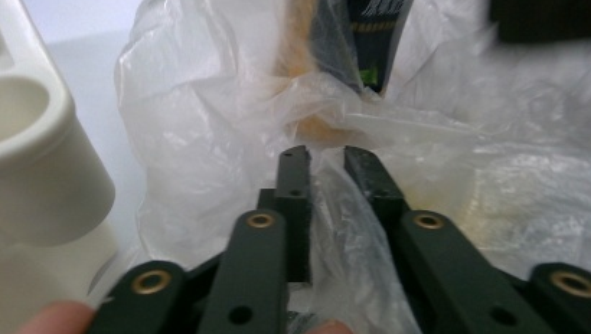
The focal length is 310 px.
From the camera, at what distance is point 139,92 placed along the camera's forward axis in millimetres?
164

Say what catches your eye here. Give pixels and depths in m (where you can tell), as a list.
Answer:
- bag (205, 104): 0.152 m
- bottle (371, 39)

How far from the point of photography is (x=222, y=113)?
5.91 inches

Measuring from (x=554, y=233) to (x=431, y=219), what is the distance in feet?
0.25

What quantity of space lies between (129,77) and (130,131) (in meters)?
0.04

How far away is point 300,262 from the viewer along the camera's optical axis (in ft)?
0.25

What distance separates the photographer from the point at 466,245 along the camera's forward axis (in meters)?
0.06

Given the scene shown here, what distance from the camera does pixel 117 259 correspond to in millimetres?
98

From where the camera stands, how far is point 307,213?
0.08m

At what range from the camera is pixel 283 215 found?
0.08 m

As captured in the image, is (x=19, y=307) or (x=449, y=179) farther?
(x=449, y=179)

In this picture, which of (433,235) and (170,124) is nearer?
(433,235)

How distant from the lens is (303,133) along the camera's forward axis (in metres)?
0.15

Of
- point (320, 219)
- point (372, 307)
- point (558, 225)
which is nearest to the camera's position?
point (372, 307)

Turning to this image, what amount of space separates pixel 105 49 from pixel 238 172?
0.445ft

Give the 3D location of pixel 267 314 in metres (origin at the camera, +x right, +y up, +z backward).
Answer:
(-0.004, -0.023, -0.048)

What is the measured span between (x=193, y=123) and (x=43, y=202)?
0.10 m

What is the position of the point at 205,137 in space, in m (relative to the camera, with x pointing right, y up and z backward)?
(-0.040, 0.013, -0.140)
